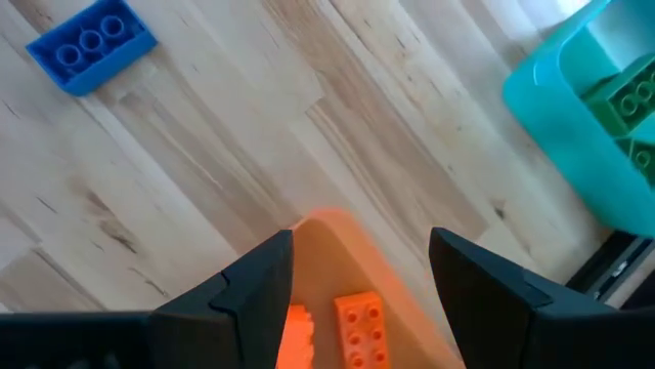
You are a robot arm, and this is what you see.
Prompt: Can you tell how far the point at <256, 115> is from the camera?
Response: 0.246 m, roughly.

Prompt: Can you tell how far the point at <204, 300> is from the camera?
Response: 0.062 m, roughly.

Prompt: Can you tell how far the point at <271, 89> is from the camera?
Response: 0.248 m, roughly.

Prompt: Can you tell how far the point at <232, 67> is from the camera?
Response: 0.243 m, roughly.

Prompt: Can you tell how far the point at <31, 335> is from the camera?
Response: 0.036 m, roughly.

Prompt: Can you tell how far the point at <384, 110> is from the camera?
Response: 0.263 m, roughly.

